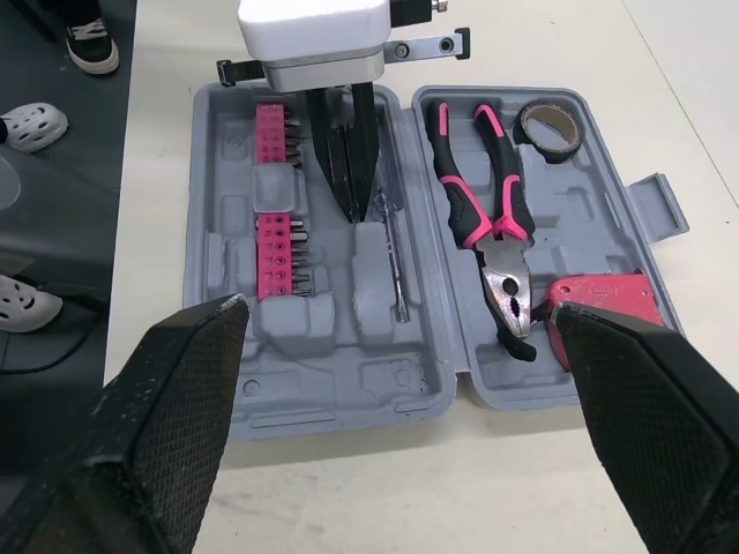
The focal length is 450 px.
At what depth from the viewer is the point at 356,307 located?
8.63 inches

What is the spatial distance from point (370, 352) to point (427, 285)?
43 mm

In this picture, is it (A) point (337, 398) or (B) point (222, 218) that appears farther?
(B) point (222, 218)

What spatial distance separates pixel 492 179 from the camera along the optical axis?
27.0 centimetres

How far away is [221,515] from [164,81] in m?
0.256

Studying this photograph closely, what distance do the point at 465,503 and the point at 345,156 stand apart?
17.5cm

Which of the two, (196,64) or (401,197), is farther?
(196,64)

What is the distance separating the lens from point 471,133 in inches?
11.18

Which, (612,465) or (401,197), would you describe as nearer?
(612,465)

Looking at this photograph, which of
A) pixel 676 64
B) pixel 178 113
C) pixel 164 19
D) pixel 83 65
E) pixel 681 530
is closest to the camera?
pixel 681 530

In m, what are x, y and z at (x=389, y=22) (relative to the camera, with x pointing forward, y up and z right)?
(0.148, 0.086, 0.006)

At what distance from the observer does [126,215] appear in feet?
0.802

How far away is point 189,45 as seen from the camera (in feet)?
0.989

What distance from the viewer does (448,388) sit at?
20.5 cm

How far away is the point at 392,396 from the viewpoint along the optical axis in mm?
210

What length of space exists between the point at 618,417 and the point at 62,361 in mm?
1012

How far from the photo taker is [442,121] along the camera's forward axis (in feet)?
0.895

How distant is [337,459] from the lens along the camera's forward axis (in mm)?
205

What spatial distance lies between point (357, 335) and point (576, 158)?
184 mm

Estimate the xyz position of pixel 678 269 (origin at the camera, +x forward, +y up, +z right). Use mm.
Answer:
(273, 8, 187)

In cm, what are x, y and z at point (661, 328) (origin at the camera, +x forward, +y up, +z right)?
(7.5, -0.8, 4.8)

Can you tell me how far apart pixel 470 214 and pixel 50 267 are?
0.321m

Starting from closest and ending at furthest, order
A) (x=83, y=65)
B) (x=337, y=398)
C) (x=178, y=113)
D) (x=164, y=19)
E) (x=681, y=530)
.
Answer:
(x=681, y=530) → (x=337, y=398) → (x=178, y=113) → (x=164, y=19) → (x=83, y=65)
